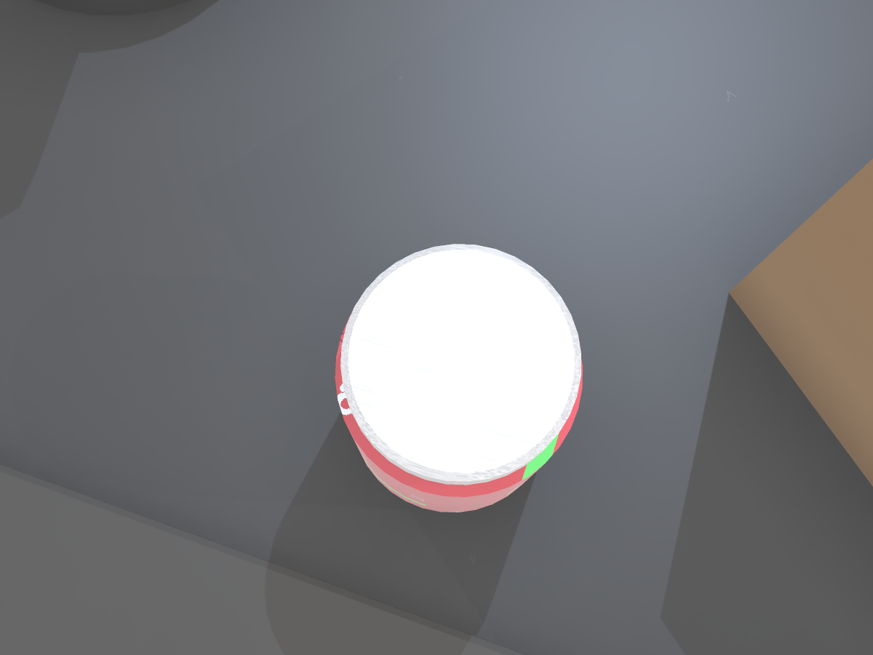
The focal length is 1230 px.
Quick one: depth of the jar at x=458, y=375? [centimetres] Answer in JSON.
=> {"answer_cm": 30.3}
distance the jar at x=458, y=375 and point x=31, y=266
[centimetres] Answer in JSON.
=> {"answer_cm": 18.2}
Tell me how far into the scene point x=393, y=100 sits, measured from the camera. [centimetres] Answer in JSON.
=> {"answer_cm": 42.7}
